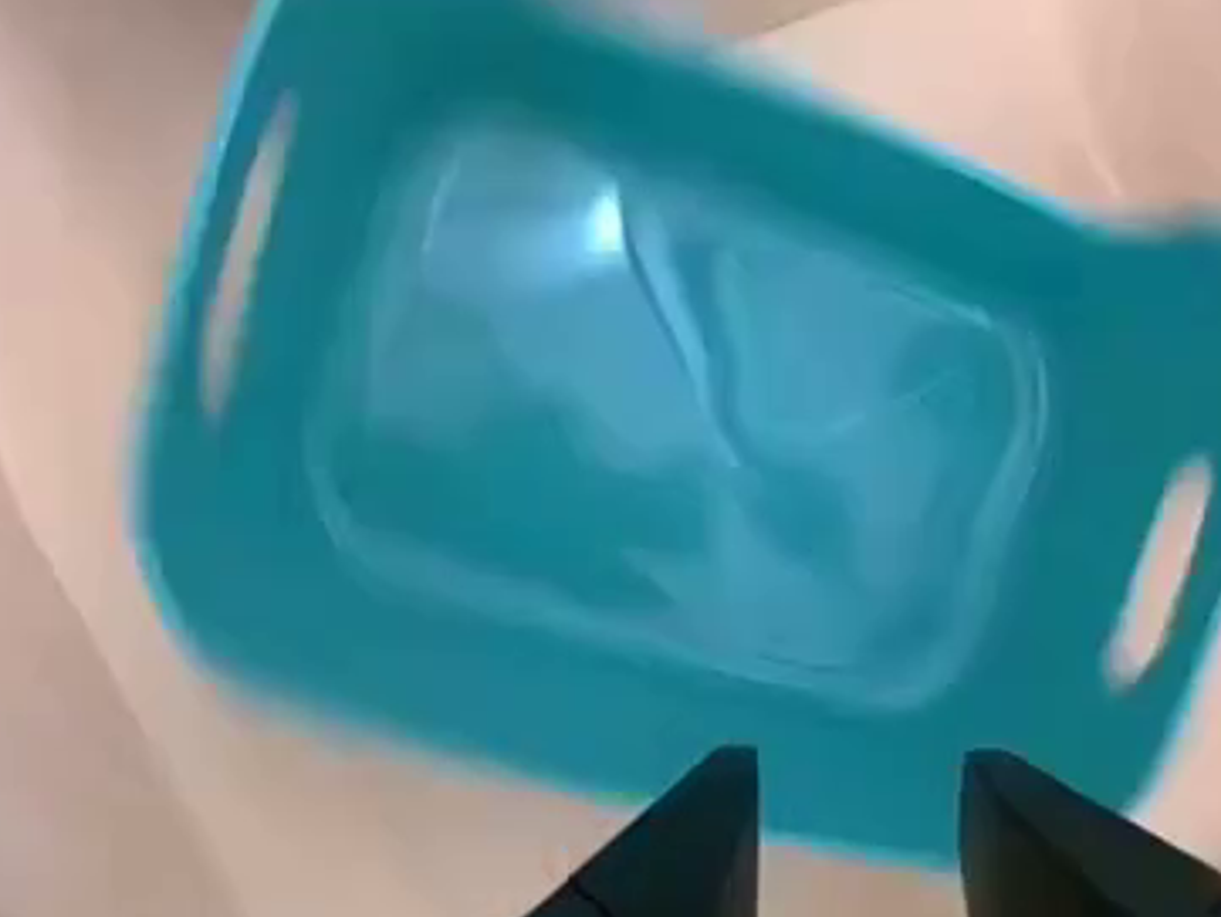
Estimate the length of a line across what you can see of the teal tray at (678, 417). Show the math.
Physical size ≈ 28.3 cm
Edge pixels: (176, 273), (1219, 611)
Size in pixels = √((1219 − 176)² + (611 − 273)²) = 1096 px
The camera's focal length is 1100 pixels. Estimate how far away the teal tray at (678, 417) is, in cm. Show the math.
Depth = focal length × physical size / size in pixels = 1100 × 28.3 / 1096 = 28.4 cm
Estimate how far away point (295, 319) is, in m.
0.246
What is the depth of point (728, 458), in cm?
27.6
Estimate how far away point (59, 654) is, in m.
0.248
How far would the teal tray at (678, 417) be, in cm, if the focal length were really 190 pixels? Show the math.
Depth = focal length × physical size / size in pixels = 190 × 28.3 / 1096 = 4.9 cm
